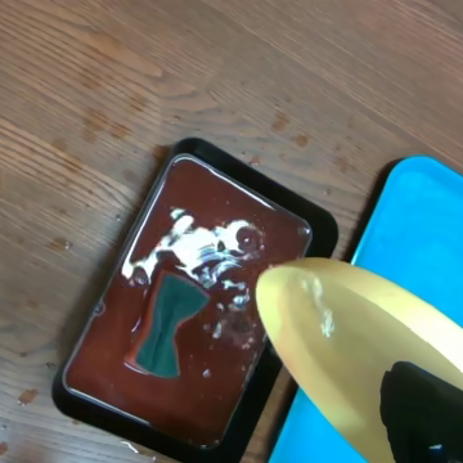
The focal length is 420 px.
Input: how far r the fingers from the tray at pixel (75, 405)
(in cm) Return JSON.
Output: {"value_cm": 32.6}
